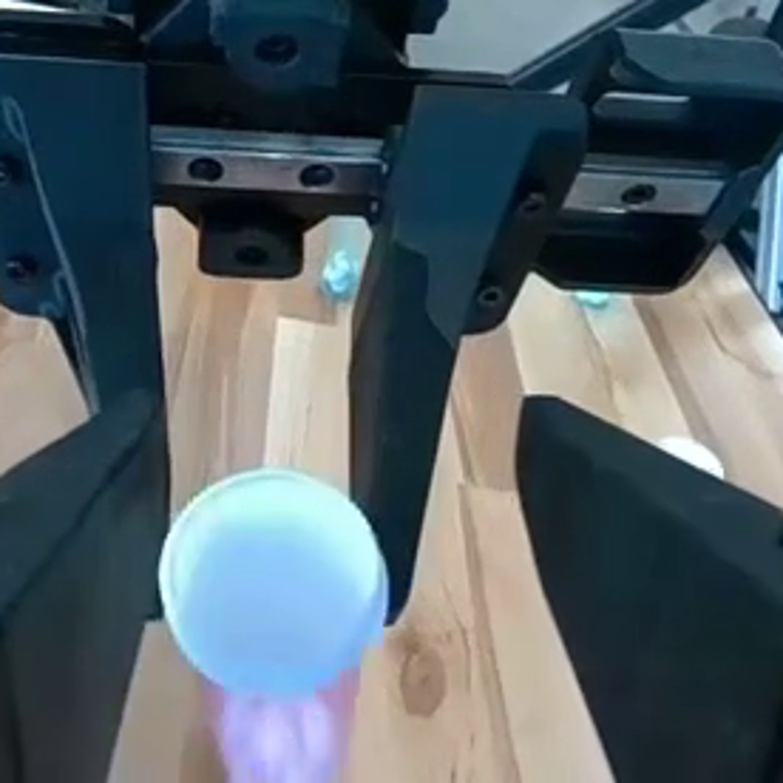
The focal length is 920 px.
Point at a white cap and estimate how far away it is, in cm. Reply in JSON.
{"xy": [273, 580], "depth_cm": 9.9}
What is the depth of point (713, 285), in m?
0.614
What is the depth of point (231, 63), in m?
0.145
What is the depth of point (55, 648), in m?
0.062
